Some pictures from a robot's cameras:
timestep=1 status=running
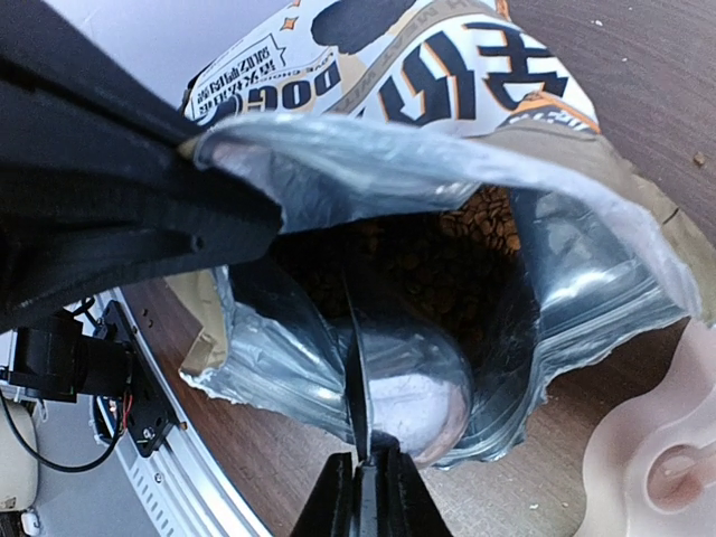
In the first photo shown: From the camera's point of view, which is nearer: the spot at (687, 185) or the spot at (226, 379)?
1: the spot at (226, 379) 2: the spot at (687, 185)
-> 1
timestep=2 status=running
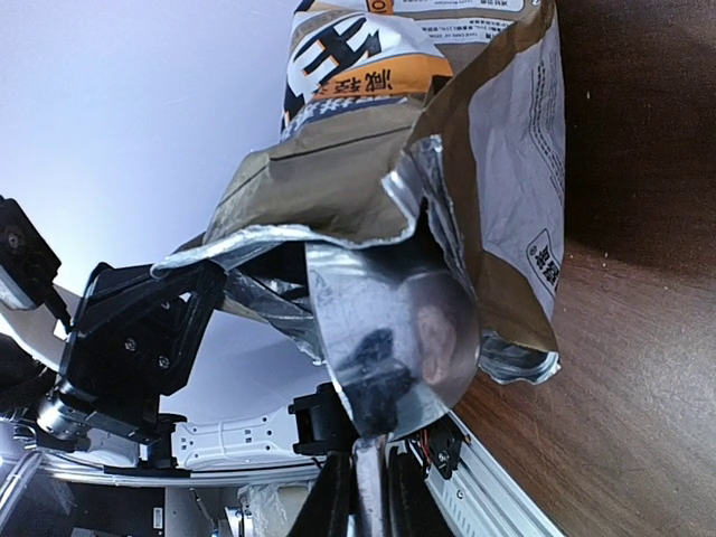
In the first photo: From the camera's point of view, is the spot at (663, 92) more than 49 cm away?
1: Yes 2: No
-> 2
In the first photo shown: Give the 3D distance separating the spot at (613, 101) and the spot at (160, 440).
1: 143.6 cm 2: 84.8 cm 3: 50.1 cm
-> 3
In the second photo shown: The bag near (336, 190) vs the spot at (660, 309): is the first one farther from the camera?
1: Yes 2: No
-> 2
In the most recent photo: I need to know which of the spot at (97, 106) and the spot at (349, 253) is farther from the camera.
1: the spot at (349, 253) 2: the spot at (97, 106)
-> 2
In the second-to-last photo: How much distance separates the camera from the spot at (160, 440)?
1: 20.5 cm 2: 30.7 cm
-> 2
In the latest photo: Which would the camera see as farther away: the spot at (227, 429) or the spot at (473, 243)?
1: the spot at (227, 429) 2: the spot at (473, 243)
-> 1
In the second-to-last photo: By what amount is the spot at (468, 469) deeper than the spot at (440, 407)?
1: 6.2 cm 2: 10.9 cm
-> 2
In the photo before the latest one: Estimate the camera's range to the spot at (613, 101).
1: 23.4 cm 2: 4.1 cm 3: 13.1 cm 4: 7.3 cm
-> 1
